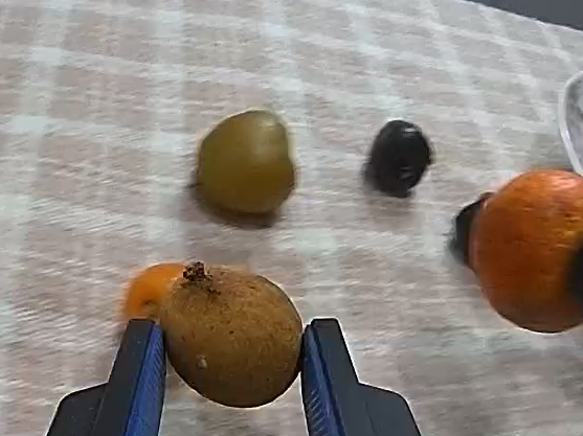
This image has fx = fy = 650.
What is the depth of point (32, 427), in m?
0.141
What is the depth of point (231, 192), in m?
0.199
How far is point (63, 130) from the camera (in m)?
0.215
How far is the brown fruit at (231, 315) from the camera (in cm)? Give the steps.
True span ~ 2.6 cm
Edges: (220, 402), (238, 267)
Span in pixels = sqrt((238 - 220)**2 + (402 - 267)**2) = 136 px
Depth = focal length * true span / span in pixels = 650 * 2.6 / 136 = 12.4 cm
